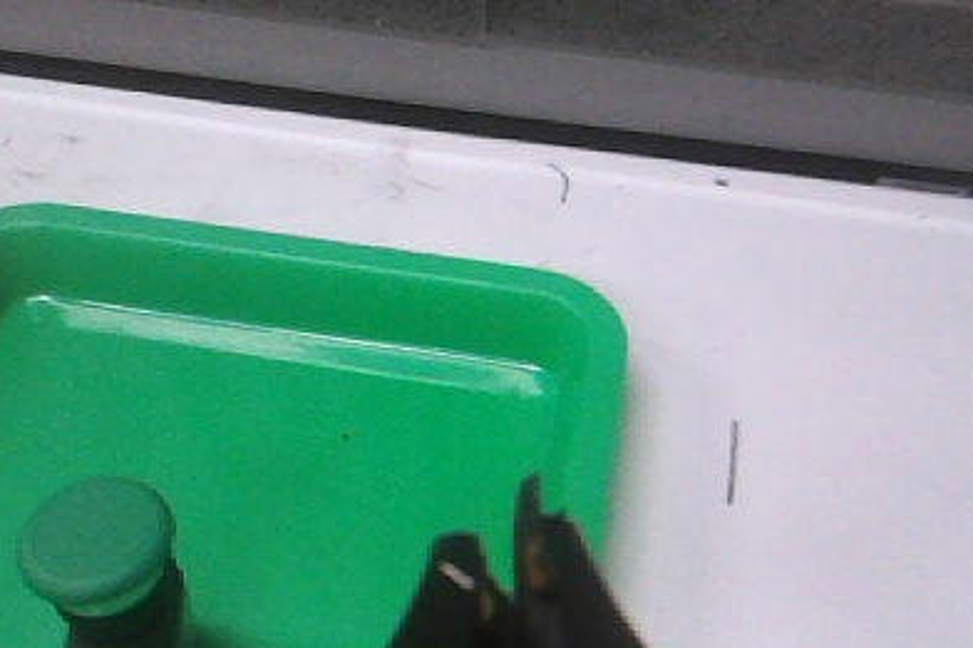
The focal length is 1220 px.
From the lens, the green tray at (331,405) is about 17.3 in away.
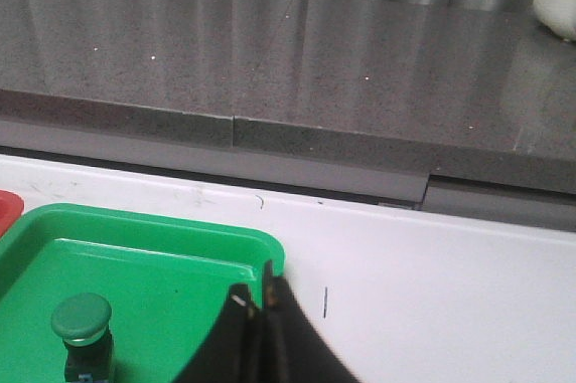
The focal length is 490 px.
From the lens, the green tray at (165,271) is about 18.6 in away.
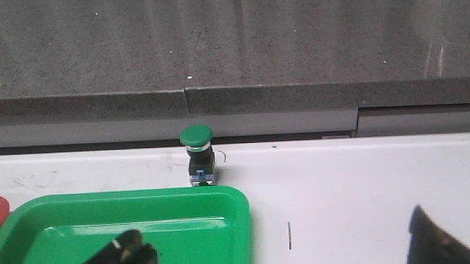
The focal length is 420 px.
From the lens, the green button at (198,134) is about 19.2 in away.
